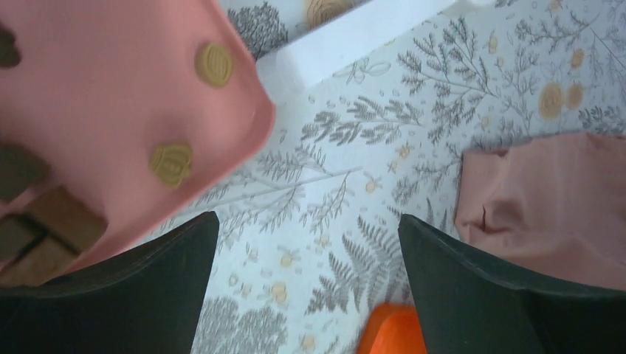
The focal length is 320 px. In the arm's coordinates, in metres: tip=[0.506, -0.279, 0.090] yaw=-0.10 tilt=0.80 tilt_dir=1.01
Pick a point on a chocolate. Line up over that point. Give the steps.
Chocolate: pixel (57, 210)
Going straight down, the gripper lands at: (262, 188)
Gap right in the image ≈ -0.113 m
Gap up in the image ≈ 0.001 m
Image right, in the arm's axes = (cos(yaw), sin(yaw)) = (cos(-0.10), sin(-0.10)) = (0.995, -0.100)
Image up, in the arm's axes = (-sin(yaw), cos(yaw)) = (0.100, 0.995)
Move = gap right × image right + gap up × image up = -0.113 × (0.995, -0.100) + 0.001 × (0.100, 0.995) = (-0.112, 0.012) m
Goal = tip + move = (0.506, -0.279) + (-0.112, 0.012) = (0.394, -0.267) m
Length of the move = √((-0.112)² + 0.012²) = 0.113 m
Already lined up (within 0.02 m)? 0.113 ≥ 0.02, so no
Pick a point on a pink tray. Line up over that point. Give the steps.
Pink tray: pixel (105, 95)
Going straight down, the gripper lands at: (262, 188)
Gap right in the image ≈ -0.088 m
Gap up in the image ≈ 0.059 m
Image right, in the arm's axes = (cos(yaw), sin(yaw)) = (cos(-0.10), sin(-0.10)) = (0.995, -0.100)
Image up, in the arm's axes = (-sin(yaw), cos(yaw)) = (0.100, 0.995)
Move = gap right × image right + gap up × image up = -0.088 × (0.995, -0.100) + 0.059 × (0.100, 0.995) = (-0.082, 0.068) m
Goal = tip + move = (0.506, -0.279) + (-0.082, 0.068) = (0.424, -0.211) m
Length of the move = √((-0.082)² + 0.068²) = 0.107 m
Already lined up (within 0.02 m)? 0.107 ≥ 0.02, so no
